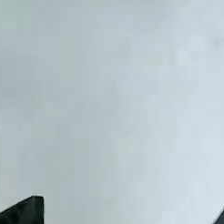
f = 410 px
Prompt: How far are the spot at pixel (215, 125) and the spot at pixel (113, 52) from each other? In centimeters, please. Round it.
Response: 6 cm

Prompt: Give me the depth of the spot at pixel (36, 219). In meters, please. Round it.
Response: 0.13 m

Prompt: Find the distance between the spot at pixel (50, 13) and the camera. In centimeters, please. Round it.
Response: 18 cm

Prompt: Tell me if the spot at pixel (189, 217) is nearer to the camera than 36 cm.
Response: Yep

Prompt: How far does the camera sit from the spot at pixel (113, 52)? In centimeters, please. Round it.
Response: 19 cm

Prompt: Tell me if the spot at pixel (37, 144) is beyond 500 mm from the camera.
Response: Nope

